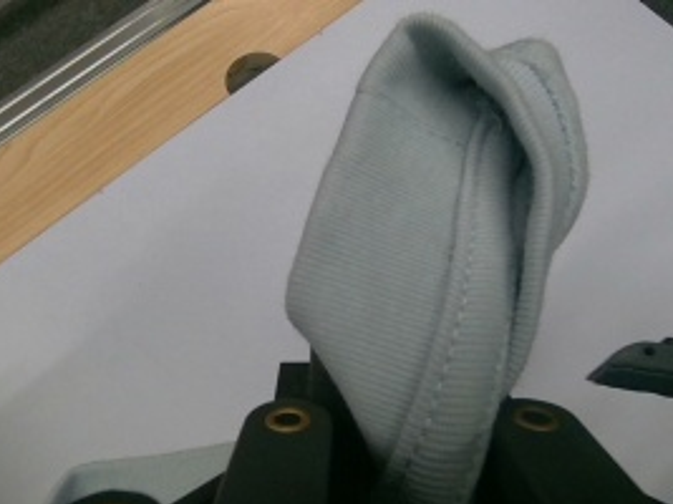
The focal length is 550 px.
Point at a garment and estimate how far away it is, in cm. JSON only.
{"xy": [447, 202], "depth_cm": 8.1}
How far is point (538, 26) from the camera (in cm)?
40.5
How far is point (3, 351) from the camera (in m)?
0.349
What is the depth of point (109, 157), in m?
0.411
